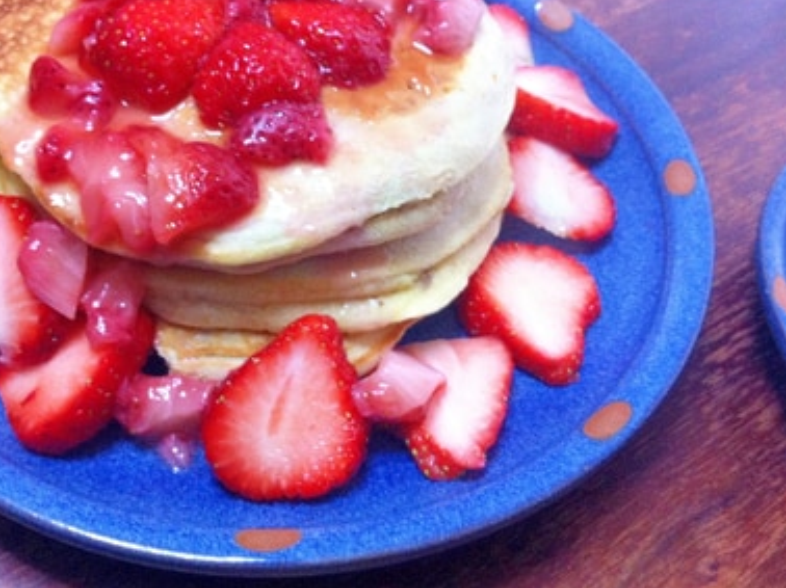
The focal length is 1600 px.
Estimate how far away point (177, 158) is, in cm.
30.9
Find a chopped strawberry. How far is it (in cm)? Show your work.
Position in the image: (287, 418)
Edge pixels: (248, 497), (333, 321)
Apparent span = √((333 − 248)² + (497 − 321)²) = 195 px
True span ≈ 3.9 cm
Distance = focal length × true span / apparent span = 1600 × 3.9 / 195 = 32.0 cm
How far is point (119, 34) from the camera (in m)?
0.324
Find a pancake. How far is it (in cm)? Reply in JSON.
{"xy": [294, 198], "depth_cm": 31.7}
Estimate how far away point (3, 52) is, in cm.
34.6
